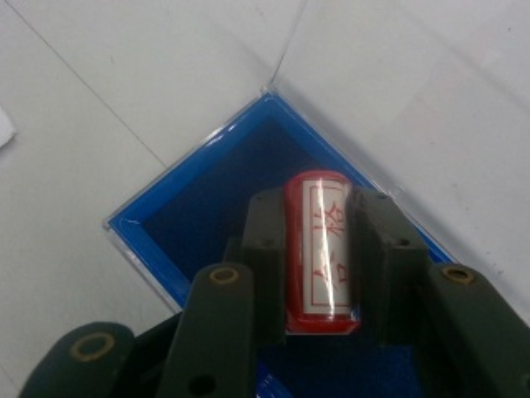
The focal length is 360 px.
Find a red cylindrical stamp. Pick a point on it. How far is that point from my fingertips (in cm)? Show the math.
Where the fingertips would meet: at (314, 219), depth ~ 11.2 cm
Red cylindrical stamp: at (317, 191), depth ~ 9.4 cm
Ahead = object depth - fingertip depth = 9.4 - 11.2 = -1.8 cm
Right of the fingertips ~ -0.1 cm
Down from the fingertips ~ -0.8 cm
Straight-line distance = sqrt(ahead**2 + right**2 + down**2) = sqrt((-1.8)**2 + (-0.1)**2 + (-0.8)**2) = 2.0 cm
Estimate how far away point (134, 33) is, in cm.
17.3
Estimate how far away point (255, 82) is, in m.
0.170
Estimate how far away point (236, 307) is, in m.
0.062
